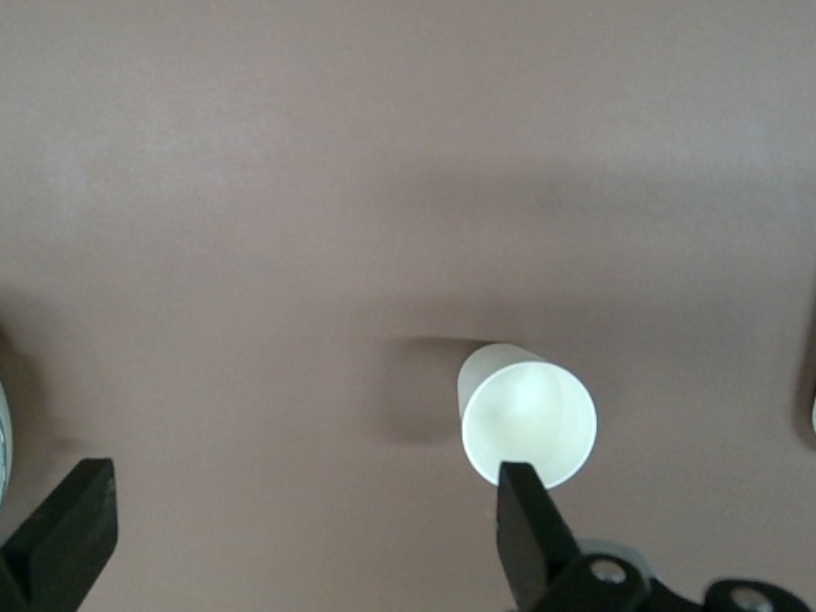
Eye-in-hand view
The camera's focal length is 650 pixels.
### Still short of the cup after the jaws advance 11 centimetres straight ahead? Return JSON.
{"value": true}

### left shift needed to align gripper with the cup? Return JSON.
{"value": false}

